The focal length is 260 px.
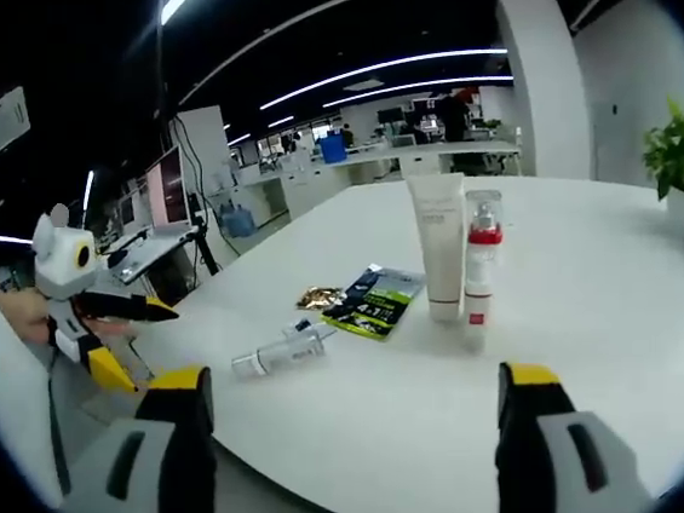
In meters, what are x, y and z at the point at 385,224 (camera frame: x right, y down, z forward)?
(0.116, -0.086, 0.670)

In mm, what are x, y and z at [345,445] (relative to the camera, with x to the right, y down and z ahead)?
(1, 176, 188)

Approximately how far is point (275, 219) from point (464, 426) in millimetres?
4025

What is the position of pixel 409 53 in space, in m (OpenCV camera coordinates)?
(1.161, -3.651, 3.357)

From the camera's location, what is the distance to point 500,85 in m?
3.857

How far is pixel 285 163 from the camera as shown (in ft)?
10.360

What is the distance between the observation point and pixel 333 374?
275mm

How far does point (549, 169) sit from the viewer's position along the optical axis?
1.834 meters

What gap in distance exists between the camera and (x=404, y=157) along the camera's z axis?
2.276 metres

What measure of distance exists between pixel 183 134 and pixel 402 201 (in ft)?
14.745

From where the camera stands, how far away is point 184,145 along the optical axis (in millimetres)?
3548

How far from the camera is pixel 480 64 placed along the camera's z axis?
3.621 meters

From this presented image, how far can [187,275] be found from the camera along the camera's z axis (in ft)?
6.397

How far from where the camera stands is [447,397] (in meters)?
0.207

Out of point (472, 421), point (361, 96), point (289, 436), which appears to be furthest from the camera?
point (361, 96)

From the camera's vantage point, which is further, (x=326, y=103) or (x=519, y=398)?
(x=326, y=103)

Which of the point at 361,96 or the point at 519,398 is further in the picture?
the point at 361,96

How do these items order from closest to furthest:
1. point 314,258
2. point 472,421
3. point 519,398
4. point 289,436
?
point 519,398
point 472,421
point 289,436
point 314,258

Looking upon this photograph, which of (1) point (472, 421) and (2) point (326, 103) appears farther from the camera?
(2) point (326, 103)

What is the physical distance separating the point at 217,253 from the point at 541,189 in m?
2.336

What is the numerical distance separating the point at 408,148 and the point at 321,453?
3.362m

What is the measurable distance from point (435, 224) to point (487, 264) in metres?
0.073

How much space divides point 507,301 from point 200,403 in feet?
1.189
